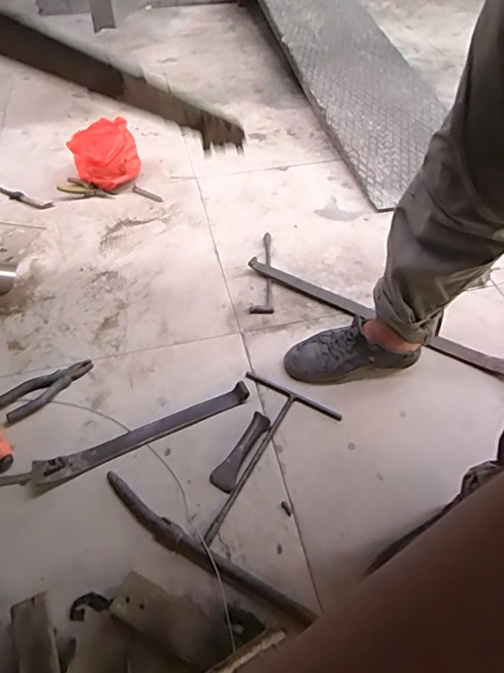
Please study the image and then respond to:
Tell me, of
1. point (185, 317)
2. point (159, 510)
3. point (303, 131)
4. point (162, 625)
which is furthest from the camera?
point (303, 131)

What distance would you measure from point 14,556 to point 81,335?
41.9 cm

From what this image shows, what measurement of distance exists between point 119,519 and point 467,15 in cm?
263.0

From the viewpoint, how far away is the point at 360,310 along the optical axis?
1.067 m

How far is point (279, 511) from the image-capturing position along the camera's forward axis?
81.6 cm

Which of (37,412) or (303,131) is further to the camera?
(303,131)

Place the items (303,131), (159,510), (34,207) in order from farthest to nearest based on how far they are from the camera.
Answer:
(303,131)
(34,207)
(159,510)

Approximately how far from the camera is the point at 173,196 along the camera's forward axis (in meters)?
1.334

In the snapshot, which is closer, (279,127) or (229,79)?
(279,127)

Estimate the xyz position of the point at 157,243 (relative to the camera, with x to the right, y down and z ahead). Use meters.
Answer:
(-0.238, -0.237, 1.220)

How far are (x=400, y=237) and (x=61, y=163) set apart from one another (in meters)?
1.024

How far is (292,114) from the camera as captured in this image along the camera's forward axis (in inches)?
64.37

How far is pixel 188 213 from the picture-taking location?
128.9 centimetres

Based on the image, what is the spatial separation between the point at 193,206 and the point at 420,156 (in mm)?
674

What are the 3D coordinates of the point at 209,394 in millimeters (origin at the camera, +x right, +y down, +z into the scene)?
(-79, 103, 933)

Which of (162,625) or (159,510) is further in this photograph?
(159,510)

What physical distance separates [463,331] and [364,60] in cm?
120.8

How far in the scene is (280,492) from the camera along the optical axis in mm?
835

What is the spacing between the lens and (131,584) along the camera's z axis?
72.0 centimetres

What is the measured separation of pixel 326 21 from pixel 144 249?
4.416 ft

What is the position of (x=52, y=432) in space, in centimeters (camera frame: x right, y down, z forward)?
(-35.3, 16.6, 89.5)

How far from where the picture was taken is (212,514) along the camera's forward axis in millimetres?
803

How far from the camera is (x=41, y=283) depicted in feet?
3.674
